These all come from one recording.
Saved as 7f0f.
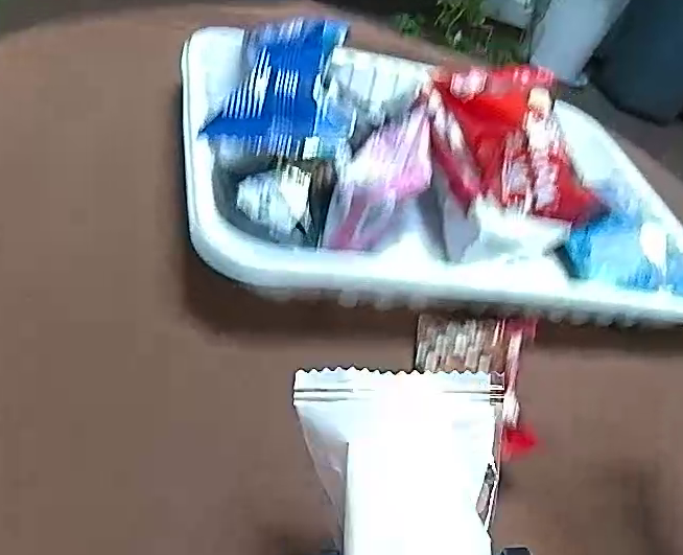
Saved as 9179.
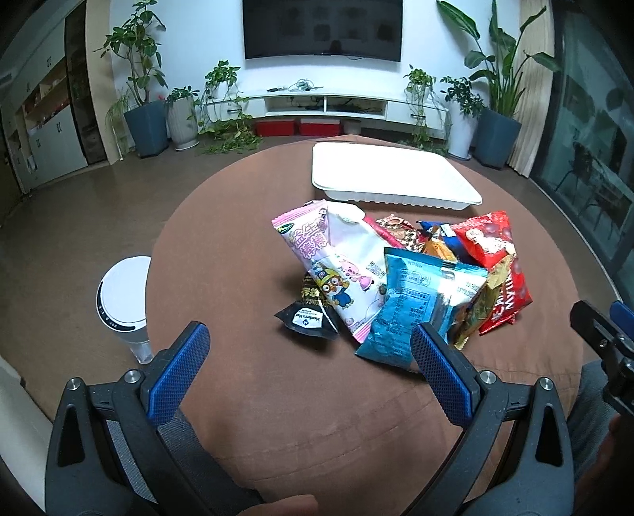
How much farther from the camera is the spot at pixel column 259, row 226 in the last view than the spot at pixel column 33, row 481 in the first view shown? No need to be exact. 0.18 m
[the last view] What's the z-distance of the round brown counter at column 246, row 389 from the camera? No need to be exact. 0.20 m
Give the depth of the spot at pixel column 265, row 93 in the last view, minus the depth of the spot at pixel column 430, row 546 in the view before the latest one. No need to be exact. 1.92 m
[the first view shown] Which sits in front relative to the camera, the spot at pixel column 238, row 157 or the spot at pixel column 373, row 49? The spot at pixel column 238, row 157
